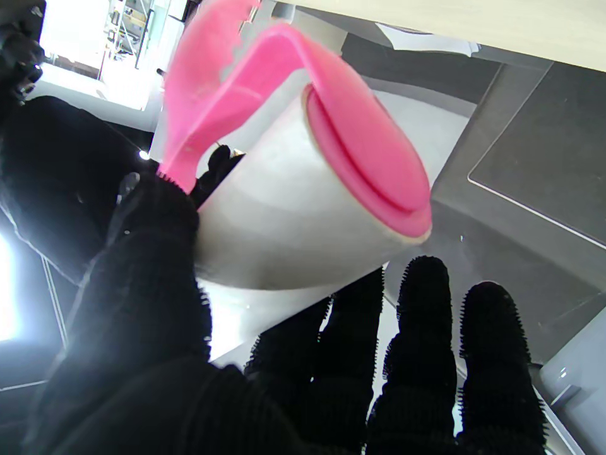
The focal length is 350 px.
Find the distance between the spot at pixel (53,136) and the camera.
18.5 centimeters

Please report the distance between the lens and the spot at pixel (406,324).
11.8 centimeters

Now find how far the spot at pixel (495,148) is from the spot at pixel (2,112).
51.0 centimeters

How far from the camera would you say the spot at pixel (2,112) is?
18.5 centimeters

